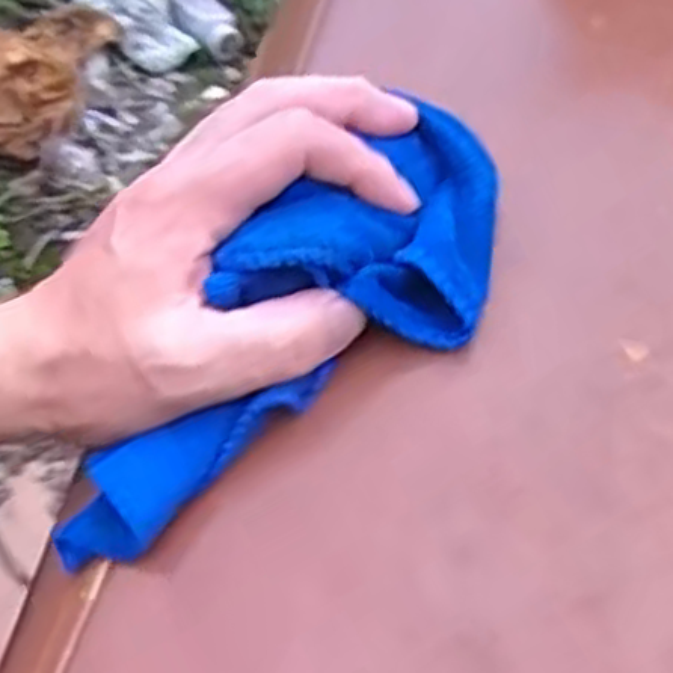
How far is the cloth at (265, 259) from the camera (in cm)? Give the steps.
Endpoints: (52, 538), (499, 183)
True size ≈ 17.0 cm
Size in pixels = √((499 - 52)² + (538 - 183)²) = 571 px
Focal length ≈ 1030 px
Distance from the camera = focal length · true size / size in pixels = 1030 · 17.0 / 571 = 30.7 cm
